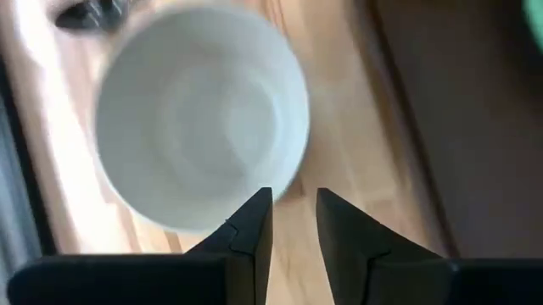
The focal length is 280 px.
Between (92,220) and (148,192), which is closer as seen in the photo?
(148,192)

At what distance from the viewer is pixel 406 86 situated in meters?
0.23

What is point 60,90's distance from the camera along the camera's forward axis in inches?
11.74

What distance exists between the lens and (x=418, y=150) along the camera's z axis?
0.733 feet

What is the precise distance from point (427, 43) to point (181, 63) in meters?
0.21

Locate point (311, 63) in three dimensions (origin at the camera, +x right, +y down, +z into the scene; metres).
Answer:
(0.034, -0.083, 0.248)

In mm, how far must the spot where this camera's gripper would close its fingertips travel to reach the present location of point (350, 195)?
145

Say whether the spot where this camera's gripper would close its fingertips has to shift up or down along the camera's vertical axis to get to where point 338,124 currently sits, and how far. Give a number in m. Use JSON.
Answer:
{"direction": "up", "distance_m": 0.046}

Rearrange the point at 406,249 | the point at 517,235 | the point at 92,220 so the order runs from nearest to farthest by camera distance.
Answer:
the point at 406,249 < the point at 517,235 < the point at 92,220

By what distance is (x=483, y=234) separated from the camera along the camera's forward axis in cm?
21.8

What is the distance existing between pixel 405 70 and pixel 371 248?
0.21 meters

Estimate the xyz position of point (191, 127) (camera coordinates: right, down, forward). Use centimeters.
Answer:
(-8.1, -2.7, 26.9)

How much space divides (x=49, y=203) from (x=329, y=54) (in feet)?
1.10

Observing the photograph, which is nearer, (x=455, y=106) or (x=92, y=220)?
(x=455, y=106)

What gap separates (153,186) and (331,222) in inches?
7.47

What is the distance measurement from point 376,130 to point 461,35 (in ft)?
0.33

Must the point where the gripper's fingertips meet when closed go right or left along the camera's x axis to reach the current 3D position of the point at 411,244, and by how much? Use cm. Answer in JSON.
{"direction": "right", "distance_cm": 2.2}

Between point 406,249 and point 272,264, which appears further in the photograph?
point 272,264

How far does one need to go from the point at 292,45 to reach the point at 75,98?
238 millimetres

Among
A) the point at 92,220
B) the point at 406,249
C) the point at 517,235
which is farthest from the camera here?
the point at 92,220

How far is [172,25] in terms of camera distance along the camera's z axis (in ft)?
0.72

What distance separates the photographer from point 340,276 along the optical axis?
0.08 metres

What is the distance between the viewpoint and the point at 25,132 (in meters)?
0.31

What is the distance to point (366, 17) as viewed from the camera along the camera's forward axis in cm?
23.5

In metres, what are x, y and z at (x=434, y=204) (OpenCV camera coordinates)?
(0.130, 0.040, 0.220)

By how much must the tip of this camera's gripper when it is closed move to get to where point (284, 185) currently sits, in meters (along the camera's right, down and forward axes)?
(-0.002, 0.004, 0.095)

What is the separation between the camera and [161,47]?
0.756ft
